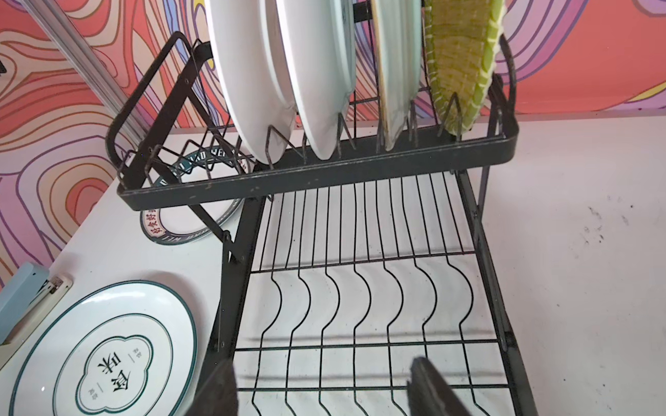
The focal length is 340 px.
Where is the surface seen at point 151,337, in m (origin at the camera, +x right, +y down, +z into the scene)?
(-0.240, 0.159, 0.456)

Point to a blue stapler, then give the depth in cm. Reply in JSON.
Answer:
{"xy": [12, 315], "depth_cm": 48.4}

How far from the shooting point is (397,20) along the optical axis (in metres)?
0.152

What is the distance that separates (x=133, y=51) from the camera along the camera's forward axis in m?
0.638

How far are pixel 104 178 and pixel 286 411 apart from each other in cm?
64.8

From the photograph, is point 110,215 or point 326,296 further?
point 110,215

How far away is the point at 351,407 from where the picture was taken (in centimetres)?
34.0

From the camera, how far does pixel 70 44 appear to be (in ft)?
2.046

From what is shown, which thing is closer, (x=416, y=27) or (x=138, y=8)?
(x=416, y=27)

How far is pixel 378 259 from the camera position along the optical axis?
41.5cm

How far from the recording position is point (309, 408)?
34.7 cm

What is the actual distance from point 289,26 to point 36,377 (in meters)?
0.569

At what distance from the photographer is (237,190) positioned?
0.225 metres

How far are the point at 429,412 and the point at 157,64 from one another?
0.319 metres

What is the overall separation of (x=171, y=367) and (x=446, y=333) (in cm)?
32.5

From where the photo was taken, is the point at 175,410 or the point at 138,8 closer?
the point at 175,410

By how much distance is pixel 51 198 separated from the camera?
2.090 feet

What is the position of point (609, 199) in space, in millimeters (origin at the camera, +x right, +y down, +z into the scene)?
(323, -11, 419)
